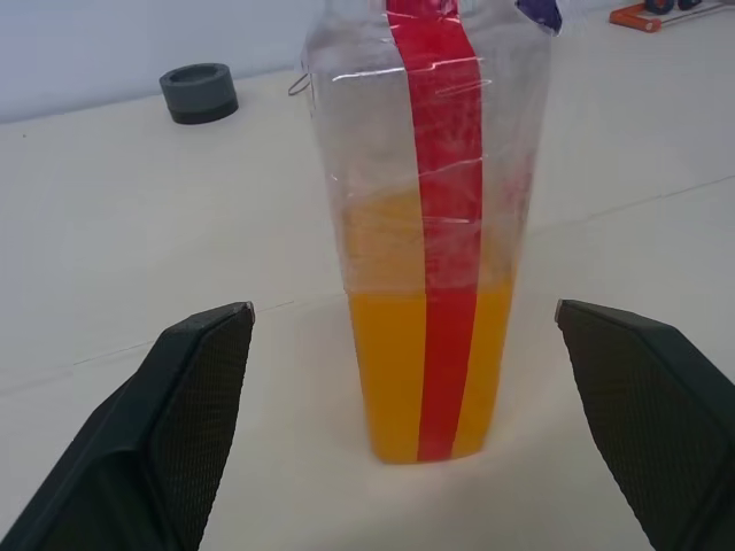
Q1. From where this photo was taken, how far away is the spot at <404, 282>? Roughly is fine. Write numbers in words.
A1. one hundred eight millimetres

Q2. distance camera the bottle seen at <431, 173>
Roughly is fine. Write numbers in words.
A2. ninety-nine millimetres

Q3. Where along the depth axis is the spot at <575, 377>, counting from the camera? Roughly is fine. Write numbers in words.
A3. ninety-seven millimetres

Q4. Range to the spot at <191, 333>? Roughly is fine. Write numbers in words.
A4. seventy-seven millimetres

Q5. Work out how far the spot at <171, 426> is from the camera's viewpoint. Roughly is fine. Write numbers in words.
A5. sixty-three millimetres

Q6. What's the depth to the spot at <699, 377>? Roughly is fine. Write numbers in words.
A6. sixty-five millimetres

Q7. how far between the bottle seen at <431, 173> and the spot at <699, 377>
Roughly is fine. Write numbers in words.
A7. sixty-one millimetres

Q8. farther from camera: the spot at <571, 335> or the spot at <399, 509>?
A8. the spot at <399, 509>

